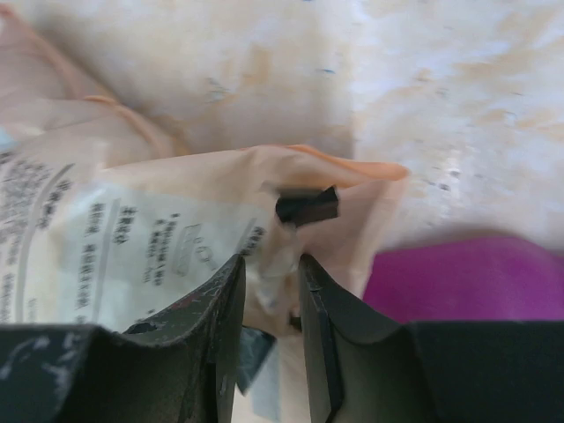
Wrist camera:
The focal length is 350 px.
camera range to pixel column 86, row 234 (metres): 0.123
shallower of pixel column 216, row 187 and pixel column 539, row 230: pixel column 216, row 187
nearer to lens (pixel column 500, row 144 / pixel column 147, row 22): pixel column 500, row 144
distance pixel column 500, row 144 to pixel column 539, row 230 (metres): 0.043
